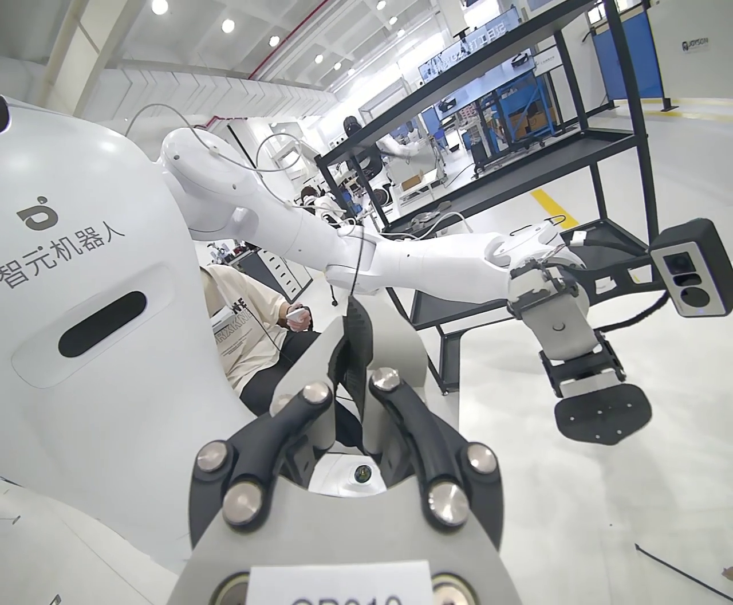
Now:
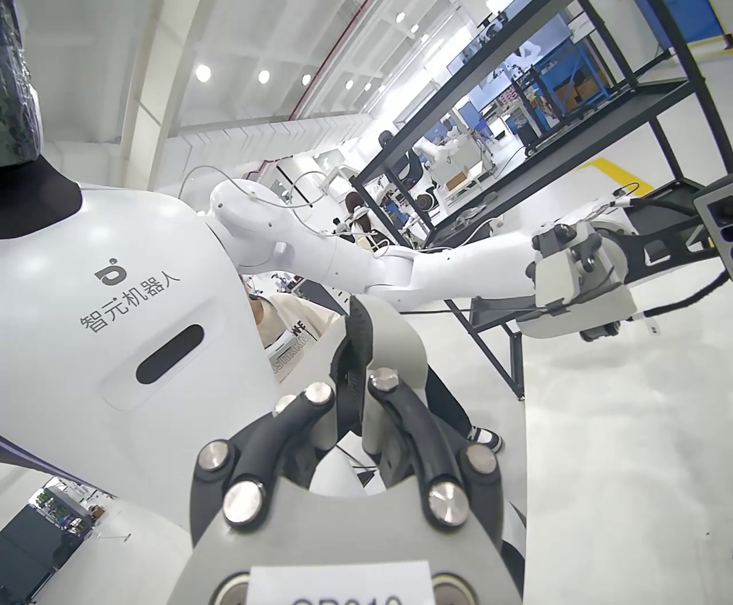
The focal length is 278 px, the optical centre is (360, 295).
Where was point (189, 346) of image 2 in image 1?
[127, 316]
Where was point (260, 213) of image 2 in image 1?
[222, 172]
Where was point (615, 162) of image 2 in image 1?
[550, 195]
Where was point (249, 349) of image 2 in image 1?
[195, 326]
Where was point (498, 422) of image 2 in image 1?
hidden
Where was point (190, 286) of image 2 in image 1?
[136, 245]
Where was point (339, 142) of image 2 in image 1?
[300, 116]
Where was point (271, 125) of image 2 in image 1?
[228, 79]
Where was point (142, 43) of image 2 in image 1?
out of view
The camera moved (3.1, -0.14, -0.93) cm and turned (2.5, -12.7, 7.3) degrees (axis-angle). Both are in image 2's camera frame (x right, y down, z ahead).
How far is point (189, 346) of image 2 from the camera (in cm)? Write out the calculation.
Same point in image 1: (127, 316)
Lens distortion: too large to triangulate
Depth ≈ 26.1 cm
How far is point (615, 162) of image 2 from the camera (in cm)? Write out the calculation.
Same point in image 1: (550, 195)
Lens distortion: too large to triangulate
Depth ≈ 169.0 cm
